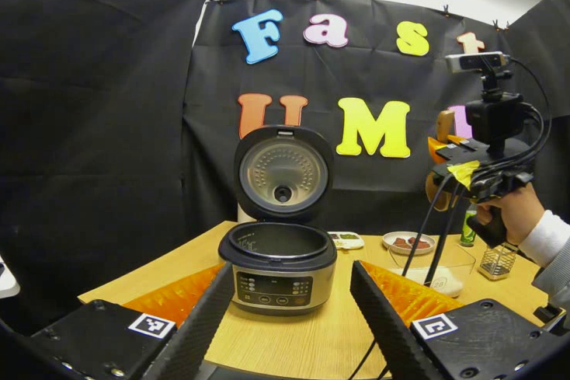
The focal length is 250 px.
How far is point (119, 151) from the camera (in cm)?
82.2
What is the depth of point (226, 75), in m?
1.218
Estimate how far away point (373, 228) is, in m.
1.097
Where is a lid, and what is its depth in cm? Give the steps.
Location: (281, 153)
Edge pixels: (234, 173), (331, 171)
Span in the image = sqrt((331 - 234)^2 + (173 - 171)^2) = 97 px
True span ≈ 22.4 cm
Depth = focal length * true span / span in the image = 250 * 22.4 / 97 = 57.7 cm
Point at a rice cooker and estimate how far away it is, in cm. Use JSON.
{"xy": [277, 287], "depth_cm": 37.1}
